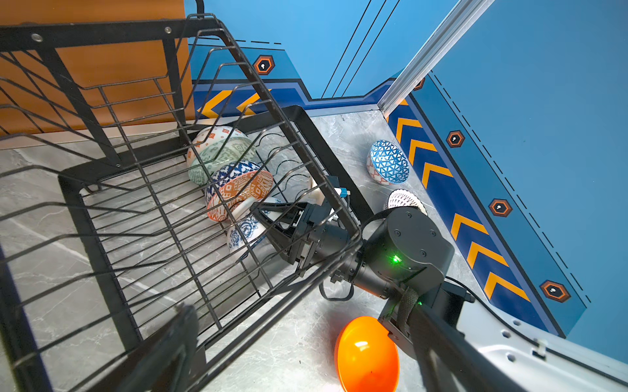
fingertip line-up move for the plain orange bowl at (367, 353) (inches; use signs: + is left and up): [-4.3, -12.3]
the plain orange bowl at (367, 353) forward separation from fingertips along the gripper's pointing direction (inches): 6.3
